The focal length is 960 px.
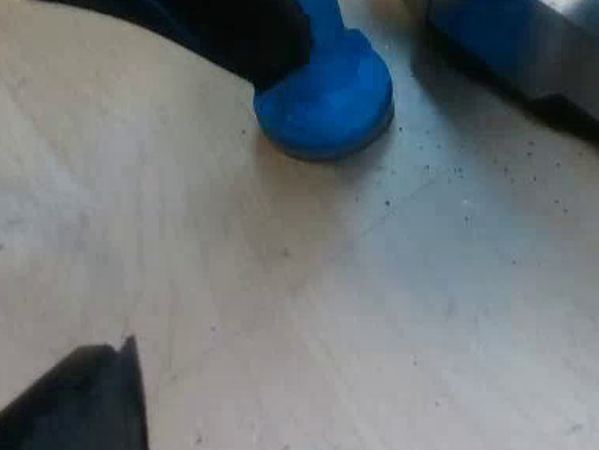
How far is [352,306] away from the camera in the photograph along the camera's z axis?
0.999ft

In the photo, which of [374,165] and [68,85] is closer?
[374,165]

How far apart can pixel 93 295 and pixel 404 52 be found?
0.146 meters

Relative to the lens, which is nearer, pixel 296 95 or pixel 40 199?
pixel 296 95

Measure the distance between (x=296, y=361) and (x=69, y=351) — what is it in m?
0.074

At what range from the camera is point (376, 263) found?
12.27 inches

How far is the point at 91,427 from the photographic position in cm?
10.0

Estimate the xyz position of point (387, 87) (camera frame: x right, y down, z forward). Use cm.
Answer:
(3.1, -4.9, 33.7)

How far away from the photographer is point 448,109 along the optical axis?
344mm

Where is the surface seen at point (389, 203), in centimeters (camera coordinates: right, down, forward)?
(3.0, -0.7, 32.5)

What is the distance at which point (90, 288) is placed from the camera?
0.328 meters

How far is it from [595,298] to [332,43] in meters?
0.118

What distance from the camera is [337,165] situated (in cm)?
33.9

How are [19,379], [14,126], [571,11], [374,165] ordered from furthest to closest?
[14,126] > [374,165] > [19,379] > [571,11]

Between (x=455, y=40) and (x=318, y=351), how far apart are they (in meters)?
0.125

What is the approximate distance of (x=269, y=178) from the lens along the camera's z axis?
34.1cm

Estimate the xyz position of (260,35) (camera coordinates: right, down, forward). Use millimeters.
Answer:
(-10, -48, 244)

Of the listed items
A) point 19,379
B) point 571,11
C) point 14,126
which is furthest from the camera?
point 14,126

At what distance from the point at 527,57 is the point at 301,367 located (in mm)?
125

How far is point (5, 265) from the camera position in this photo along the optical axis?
13.42 inches

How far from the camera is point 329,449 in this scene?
0.279 meters

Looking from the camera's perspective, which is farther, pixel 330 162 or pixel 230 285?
pixel 330 162

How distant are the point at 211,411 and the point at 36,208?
10.9 centimetres
